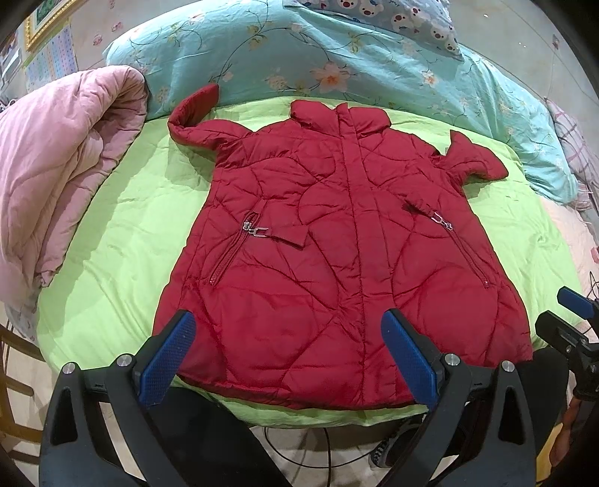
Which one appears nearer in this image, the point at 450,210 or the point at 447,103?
the point at 450,210

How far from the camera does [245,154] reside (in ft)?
1.256

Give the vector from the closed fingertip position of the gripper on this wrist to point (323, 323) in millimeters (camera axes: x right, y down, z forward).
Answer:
(39, 52, 116)

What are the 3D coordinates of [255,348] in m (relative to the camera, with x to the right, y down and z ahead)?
(-0.034, 0.105, 0.217)

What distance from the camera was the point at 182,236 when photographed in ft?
1.179

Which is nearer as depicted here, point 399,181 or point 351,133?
point 399,181

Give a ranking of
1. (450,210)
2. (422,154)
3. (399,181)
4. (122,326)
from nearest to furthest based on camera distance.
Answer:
(122,326) < (450,210) < (399,181) < (422,154)

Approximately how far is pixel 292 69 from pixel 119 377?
68.6 centimetres

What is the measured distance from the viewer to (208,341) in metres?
0.213

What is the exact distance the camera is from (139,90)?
46.4cm

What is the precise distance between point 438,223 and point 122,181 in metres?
0.687

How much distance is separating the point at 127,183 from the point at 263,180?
14.27 inches

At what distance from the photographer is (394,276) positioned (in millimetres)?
278

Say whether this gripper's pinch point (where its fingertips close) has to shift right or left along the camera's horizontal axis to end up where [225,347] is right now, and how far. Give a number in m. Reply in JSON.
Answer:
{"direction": "left", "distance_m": 0.063}

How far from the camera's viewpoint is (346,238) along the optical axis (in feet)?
1.048

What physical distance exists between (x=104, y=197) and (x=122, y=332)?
363 millimetres

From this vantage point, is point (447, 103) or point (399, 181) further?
point (447, 103)

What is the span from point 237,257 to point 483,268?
0.365 meters

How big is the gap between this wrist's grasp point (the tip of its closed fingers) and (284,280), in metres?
0.152

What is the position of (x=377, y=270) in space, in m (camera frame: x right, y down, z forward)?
(0.116, 0.032, 0.285)

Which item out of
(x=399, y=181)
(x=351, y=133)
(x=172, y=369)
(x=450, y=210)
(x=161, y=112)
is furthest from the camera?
(x=161, y=112)

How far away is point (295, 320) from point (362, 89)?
0.634 metres

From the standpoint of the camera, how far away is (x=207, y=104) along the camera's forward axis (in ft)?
1.655

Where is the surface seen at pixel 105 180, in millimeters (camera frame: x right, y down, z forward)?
(-500, -178, 470)

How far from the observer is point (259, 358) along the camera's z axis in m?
0.214

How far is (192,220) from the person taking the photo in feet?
1.248

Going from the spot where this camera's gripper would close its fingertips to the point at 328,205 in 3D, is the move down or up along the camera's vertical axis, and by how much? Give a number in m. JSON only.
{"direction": "up", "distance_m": 0.098}
